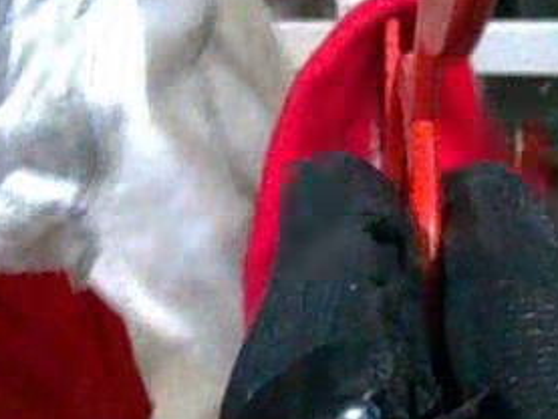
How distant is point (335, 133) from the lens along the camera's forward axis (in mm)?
170

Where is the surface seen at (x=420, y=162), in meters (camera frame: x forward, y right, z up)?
(0.088, 0.016, 0.005)

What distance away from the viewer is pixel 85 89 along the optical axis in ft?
1.083

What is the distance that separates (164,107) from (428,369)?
272 mm

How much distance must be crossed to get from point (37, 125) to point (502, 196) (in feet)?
1.007

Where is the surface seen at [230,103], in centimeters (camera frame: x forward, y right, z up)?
(37.8, -2.2, 5.0)

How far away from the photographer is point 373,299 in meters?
0.066

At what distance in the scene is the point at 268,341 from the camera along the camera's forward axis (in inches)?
2.64

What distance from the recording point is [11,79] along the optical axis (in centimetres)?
49.7

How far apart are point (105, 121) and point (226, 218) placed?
0.205ft

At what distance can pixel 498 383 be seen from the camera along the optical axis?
6.2 cm

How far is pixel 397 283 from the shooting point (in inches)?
2.69

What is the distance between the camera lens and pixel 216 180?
340 millimetres

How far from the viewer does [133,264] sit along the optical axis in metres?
0.362

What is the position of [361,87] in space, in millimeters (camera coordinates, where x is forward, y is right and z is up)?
(168, 18, 26)
